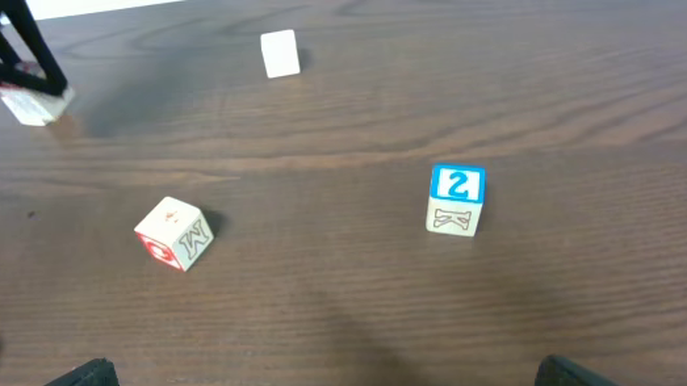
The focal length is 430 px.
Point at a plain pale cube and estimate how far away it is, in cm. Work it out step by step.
Location: (279, 47)
Opposite edges: (264, 56), (298, 51)
Apparent size = sqrt((298 - 264)^2 + (56 - 51)^2) = 34 px
Physical size ≈ 3.1 cm
Depth = focal length * physical size / apparent size = 430 * 3.1 / 34 = 39.2 cm
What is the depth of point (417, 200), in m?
0.283
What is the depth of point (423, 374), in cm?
21.0
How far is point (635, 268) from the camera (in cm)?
23.3
